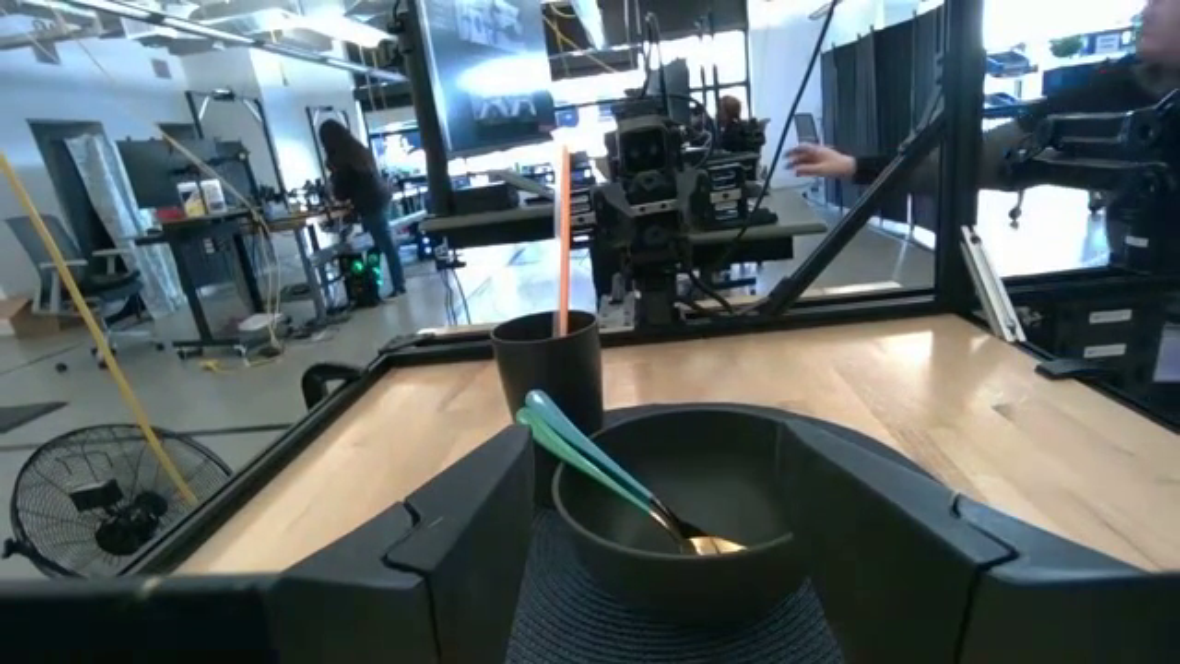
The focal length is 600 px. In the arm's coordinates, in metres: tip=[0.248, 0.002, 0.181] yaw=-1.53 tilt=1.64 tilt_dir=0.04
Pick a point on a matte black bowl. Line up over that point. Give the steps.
Matte black bowl: pixel (697, 452)
Where the gripper would land: below the picture
Error right in the picture ≈ 0.038 m
Error up in the picture ≈ 0.251 m
Picture right, in the arm's axes = (cos(yaw), sin(yaw)) = (cos(-1.53), sin(-1.53)) = (0.041, -0.999)
Picture up, in the arm's axes = (-sin(yaw), cos(yaw)) = (0.999, 0.041)
Move = error right * picture right + error up * picture up = 0.038 * (0.041, -0.999) + 0.251 * (0.999, 0.041) = (0.252, -0.028) m
Target = tip + move = (0.248, 0.002) + (0.252, -0.028) = (0.500, -0.026) m
Length of the move = sqrt(0.252^2 + (-0.028)^2) = 0.254 m
Already lined up (within 0.02 m)? 0.254 >= 0.02, so no
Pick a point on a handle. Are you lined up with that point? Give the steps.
Handle: pixel (539, 403)
Where the gripper would land: below the picture
Error right in the picture ≈ -0.056 m
Error up in the picture ≈ 0.238 m
Picture right, in the arm's axes = (cos(yaw), sin(yaw)) = (cos(-1.53), sin(-1.53)) = (0.041, -0.999)
Picture up, in the arm's axes = (-sin(yaw), cos(yaw)) = (0.999, 0.041)
Move = error right * picture right + error up * picture up = -0.056 * (0.041, -0.999) + 0.238 * (0.999, 0.041) = (0.235, 0.066) m
Target = tip + move = (0.248, 0.002) + (0.235, 0.066) = (0.483, 0.068) m
Length of the move = sqrt(0.235^2 + 0.066^2) = 0.244 m
Lined up (within 0.02 m)? 0.244 >= 0.02, so no
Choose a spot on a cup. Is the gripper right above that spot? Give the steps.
Cup: pixel (546, 362)
Where the gripper would land: below the picture
Error right in the picture ≈ -0.057 m
Error up in the picture ≈ 0.312 m
Picture right, in the arm's axes = (cos(yaw), sin(yaw)) = (cos(-1.53), sin(-1.53)) = (0.041, -0.999)
Picture up, in the arm's axes = (-sin(yaw), cos(yaw)) = (0.999, 0.041)
Move = error right * picture right + error up * picture up = -0.057 * (0.041, -0.999) + 0.312 * (0.999, 0.041) = (0.309, 0.070) m
Target = tip + move = (0.248, 0.002) + (0.309, 0.070) = (0.557, 0.072) m
Length of the move = sqrt(0.309^2 + 0.070^2) = 0.317 m
Lined up (within 0.02 m)? 0.317 >= 0.02, so no
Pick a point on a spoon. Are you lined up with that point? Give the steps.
Spoon: pixel (694, 541)
Where the gripper would land: below the picture
Error right in the picture ≈ 0.025 m
Error up in the picture ≈ 0.189 m
Picture right, in the arm's axes = (cos(yaw), sin(yaw)) = (cos(-1.53), sin(-1.53)) = (0.041, -0.999)
Picture up, in the arm's axes = (-sin(yaw), cos(yaw)) = (0.999, 0.041)
Move = error right * picture right + error up * picture up = 0.025 * (0.041, -0.999) + 0.189 * (0.999, 0.041) = (0.190, -0.017) m
Target = tip + move = (0.248, 0.002) + (0.190, -0.017) = (0.438, -0.015) m
Length of the move = sqrt(0.190^2 + (-0.017)^2) = 0.191 m
Lined up (within 0.02 m)? 0.191 >= 0.02, so no
